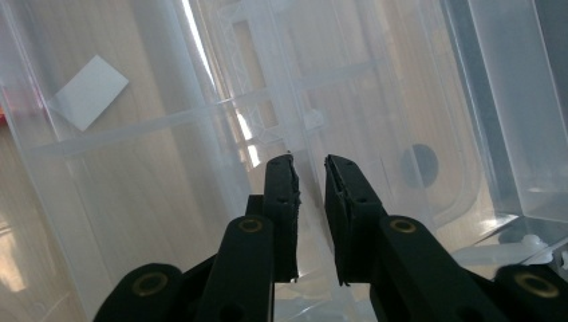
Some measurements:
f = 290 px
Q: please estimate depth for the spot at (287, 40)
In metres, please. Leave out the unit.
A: 0.267
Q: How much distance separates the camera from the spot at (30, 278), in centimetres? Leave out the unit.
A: 21.2
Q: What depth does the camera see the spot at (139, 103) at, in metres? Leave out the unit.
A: 0.232
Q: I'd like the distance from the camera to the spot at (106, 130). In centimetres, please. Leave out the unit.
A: 22.4
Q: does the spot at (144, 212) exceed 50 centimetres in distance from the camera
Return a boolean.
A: False
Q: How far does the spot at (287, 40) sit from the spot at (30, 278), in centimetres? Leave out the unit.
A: 27.7
